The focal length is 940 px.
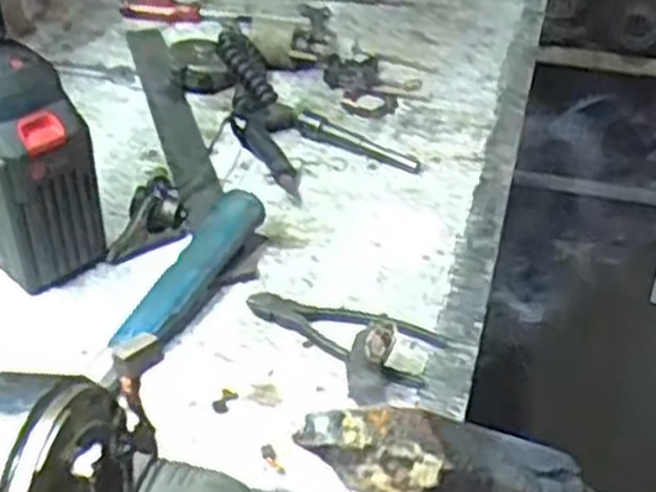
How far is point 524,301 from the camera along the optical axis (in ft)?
8.83

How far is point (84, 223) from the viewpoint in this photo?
729 millimetres

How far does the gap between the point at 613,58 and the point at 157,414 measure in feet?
5.67

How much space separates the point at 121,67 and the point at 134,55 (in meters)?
0.04

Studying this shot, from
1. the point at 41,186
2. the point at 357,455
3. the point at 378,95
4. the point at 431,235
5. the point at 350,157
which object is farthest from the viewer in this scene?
the point at 378,95

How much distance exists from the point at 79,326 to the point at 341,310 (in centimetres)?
19.6

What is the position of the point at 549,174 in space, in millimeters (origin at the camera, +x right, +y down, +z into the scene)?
(569, -183, 2391)

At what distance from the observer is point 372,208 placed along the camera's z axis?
0.84 metres

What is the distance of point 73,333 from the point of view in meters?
0.71

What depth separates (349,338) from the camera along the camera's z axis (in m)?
0.69

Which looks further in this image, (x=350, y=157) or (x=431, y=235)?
(x=350, y=157)

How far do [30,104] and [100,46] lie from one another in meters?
0.44

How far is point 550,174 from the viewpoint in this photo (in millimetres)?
2393

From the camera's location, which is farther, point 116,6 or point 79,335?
point 116,6

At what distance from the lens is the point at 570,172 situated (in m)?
2.37

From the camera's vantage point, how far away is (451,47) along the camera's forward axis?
107.0 centimetres

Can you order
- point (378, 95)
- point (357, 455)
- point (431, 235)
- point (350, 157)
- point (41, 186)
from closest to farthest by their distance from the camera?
point (357, 455) < point (41, 186) < point (431, 235) < point (350, 157) < point (378, 95)

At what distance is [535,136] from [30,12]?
4.913 feet

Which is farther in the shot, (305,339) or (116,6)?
(116,6)

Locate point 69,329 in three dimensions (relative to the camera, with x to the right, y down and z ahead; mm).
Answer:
(-192, 62, 716)

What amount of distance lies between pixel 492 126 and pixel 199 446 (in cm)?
48.8

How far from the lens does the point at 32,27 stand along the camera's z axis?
3.499 feet

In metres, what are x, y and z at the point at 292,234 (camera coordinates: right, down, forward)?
(-0.030, -0.010, 0.804)
